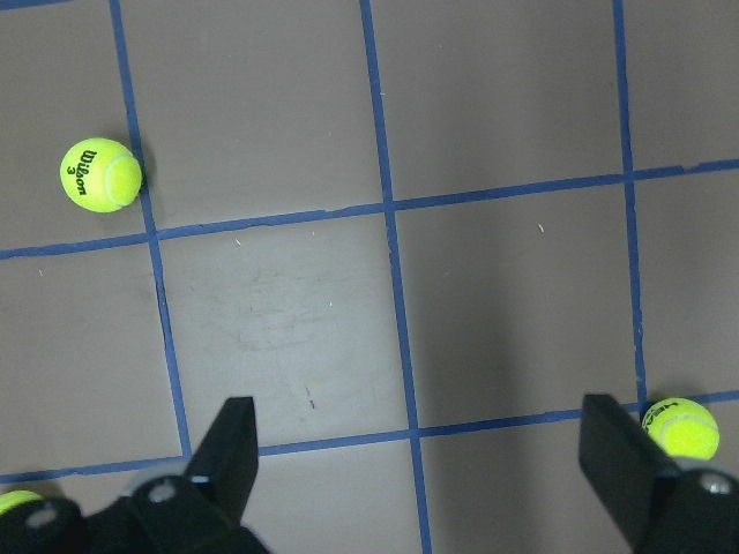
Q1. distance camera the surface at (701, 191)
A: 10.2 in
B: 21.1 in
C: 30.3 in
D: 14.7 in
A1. B: 21.1 in

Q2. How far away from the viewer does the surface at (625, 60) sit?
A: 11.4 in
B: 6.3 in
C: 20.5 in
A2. C: 20.5 in

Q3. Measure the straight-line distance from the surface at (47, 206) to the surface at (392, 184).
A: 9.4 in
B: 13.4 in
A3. B: 13.4 in

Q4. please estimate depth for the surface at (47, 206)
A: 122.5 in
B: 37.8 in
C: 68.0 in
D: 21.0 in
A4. D: 21.0 in

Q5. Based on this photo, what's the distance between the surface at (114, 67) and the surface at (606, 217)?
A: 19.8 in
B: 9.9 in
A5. A: 19.8 in

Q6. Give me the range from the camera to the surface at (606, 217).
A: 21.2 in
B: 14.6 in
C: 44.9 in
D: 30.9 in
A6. A: 21.2 in

